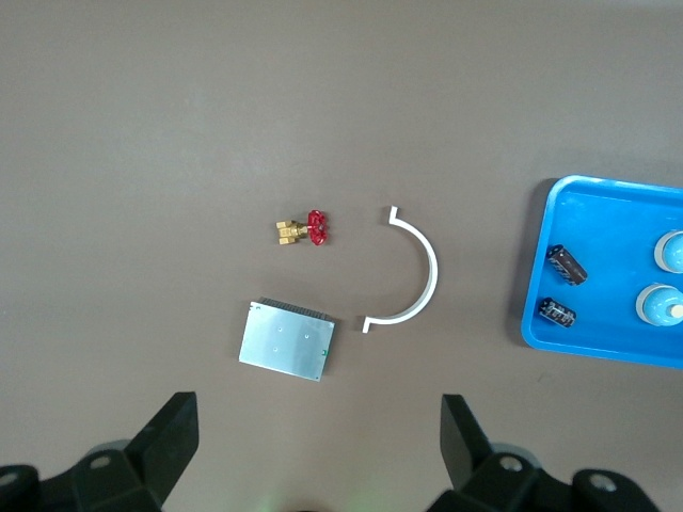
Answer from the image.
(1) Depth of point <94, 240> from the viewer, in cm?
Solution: 65.1 cm
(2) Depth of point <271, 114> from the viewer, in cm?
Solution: 61.4 cm
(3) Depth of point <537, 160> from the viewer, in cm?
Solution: 61.2 cm
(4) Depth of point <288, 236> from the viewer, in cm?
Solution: 61.7 cm
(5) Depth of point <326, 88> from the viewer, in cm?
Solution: 60.6 cm
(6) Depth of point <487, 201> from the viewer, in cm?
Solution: 62.3 cm
